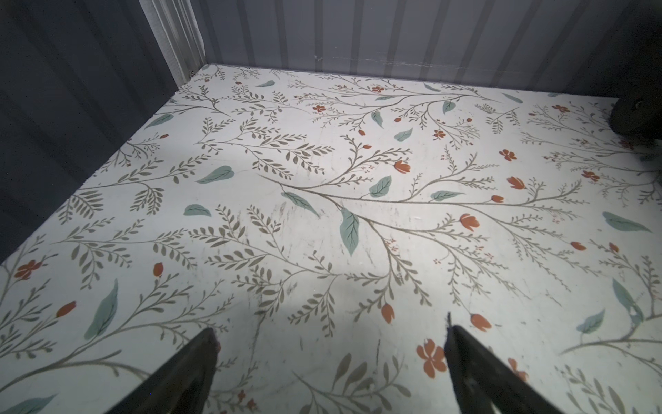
additional distance the spot at (575, 369) beyond the spot at (468, 352) (metres) = 0.051
the spot at (106, 90) depth (from camera) (metres) = 0.269
depth at the spot at (485, 190) (metres) = 0.211
the spot at (468, 352) to the spot at (217, 306) dist (metres) = 0.136
the spot at (116, 62) range from camera (metres) = 0.276
Euclidean the spot at (116, 62)–the spot at (485, 190) (metres) = 0.428
